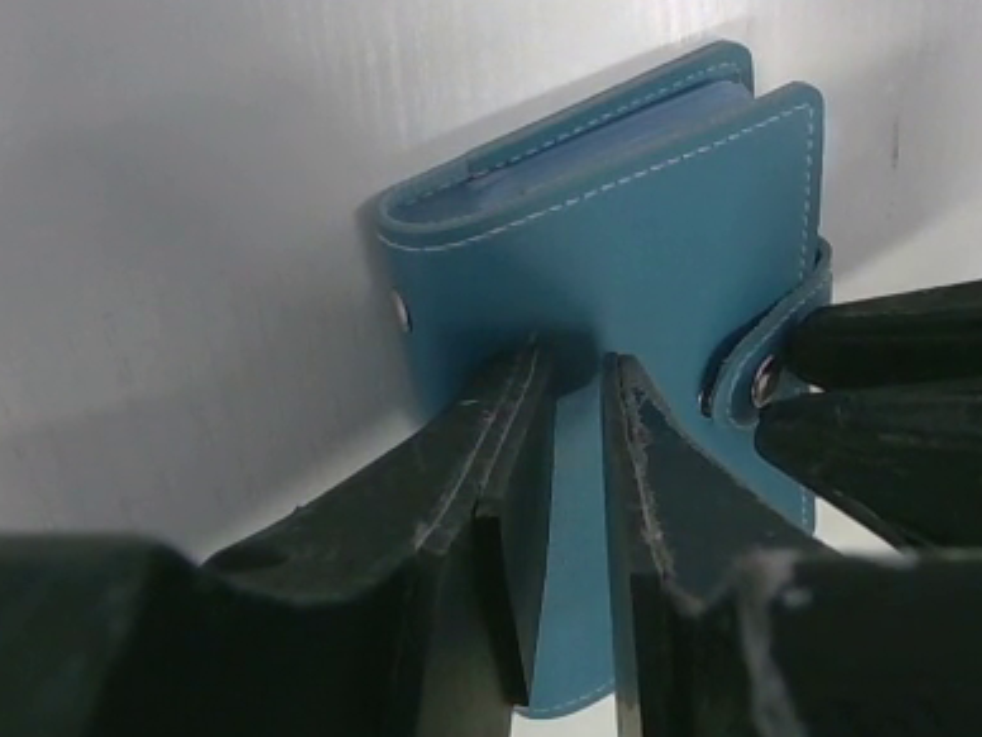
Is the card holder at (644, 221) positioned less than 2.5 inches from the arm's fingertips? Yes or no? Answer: yes
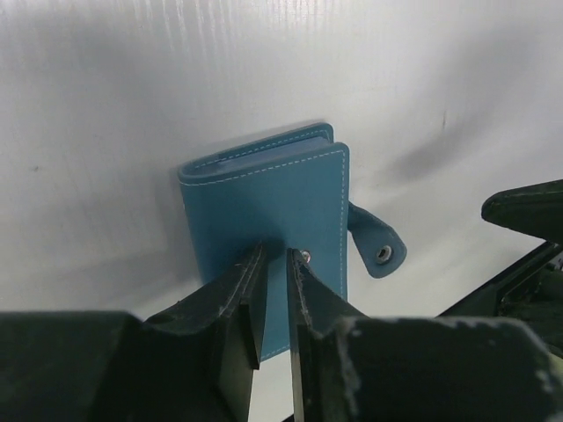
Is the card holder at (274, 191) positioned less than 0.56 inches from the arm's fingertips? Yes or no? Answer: no
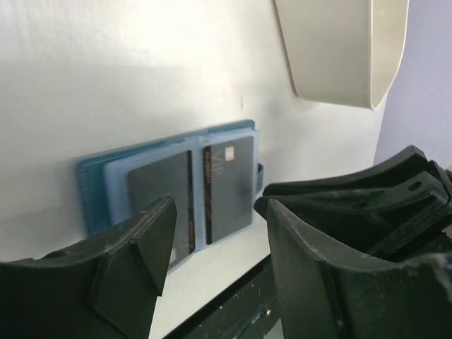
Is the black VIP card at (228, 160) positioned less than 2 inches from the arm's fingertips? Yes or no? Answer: no
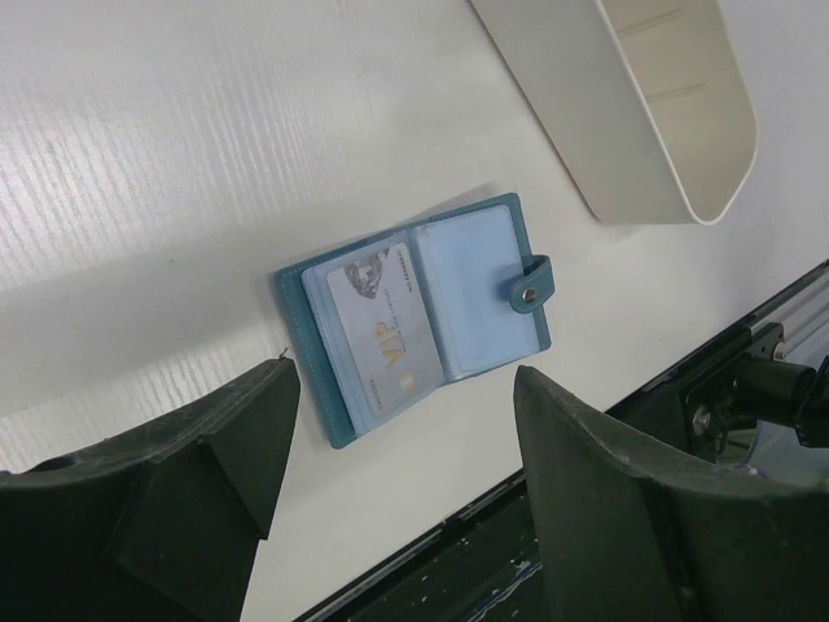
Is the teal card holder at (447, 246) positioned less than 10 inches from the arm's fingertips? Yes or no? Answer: yes
